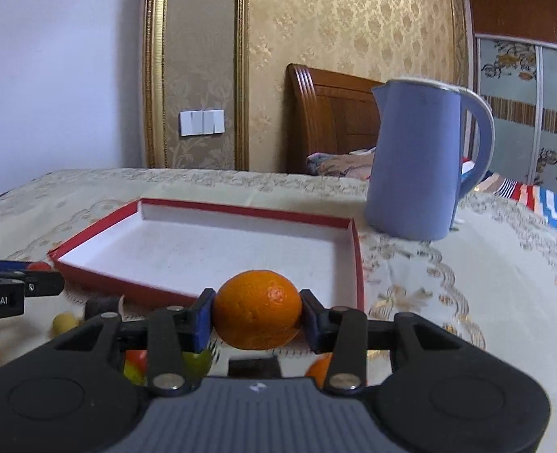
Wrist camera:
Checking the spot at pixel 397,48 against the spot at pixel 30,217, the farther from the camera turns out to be the spot at pixel 397,48.
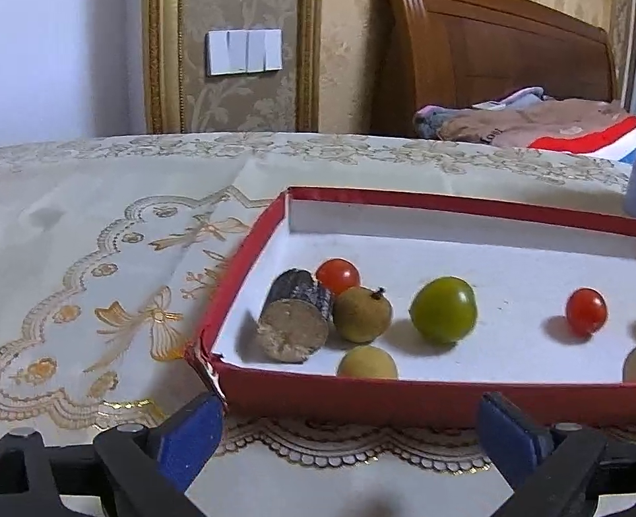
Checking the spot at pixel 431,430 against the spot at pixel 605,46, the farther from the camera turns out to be the spot at pixel 605,46.
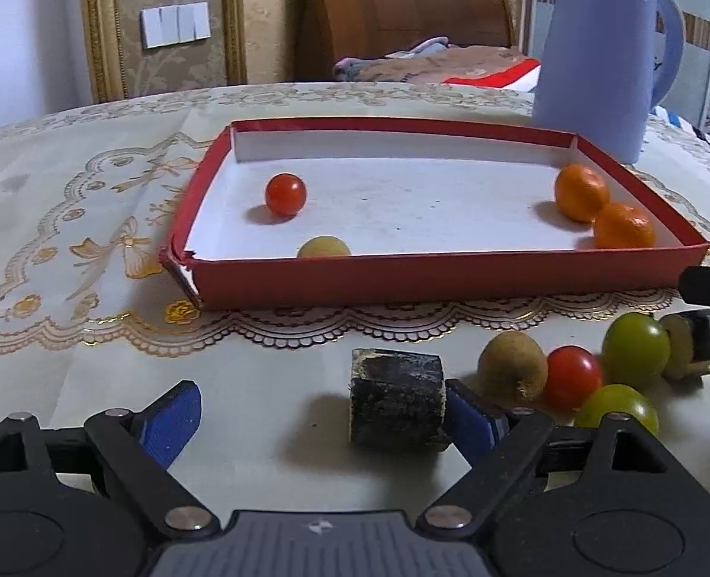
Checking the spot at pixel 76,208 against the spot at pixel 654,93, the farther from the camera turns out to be the spot at pixel 654,93.
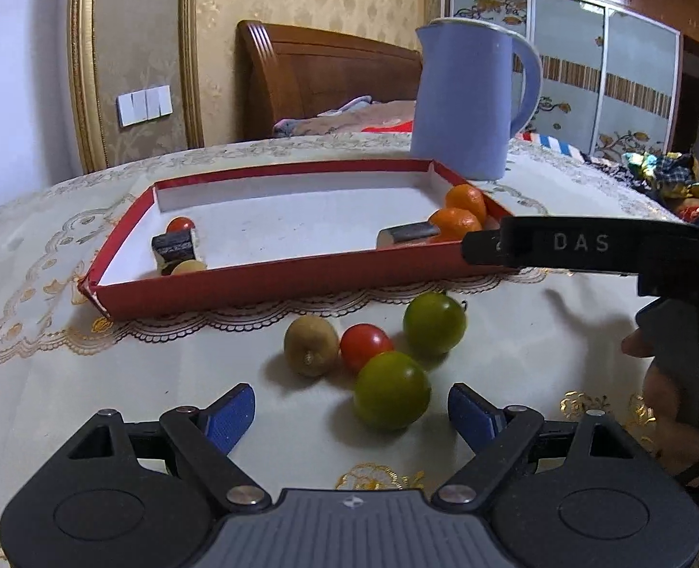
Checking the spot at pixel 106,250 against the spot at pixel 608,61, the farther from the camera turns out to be the spot at pixel 608,61.
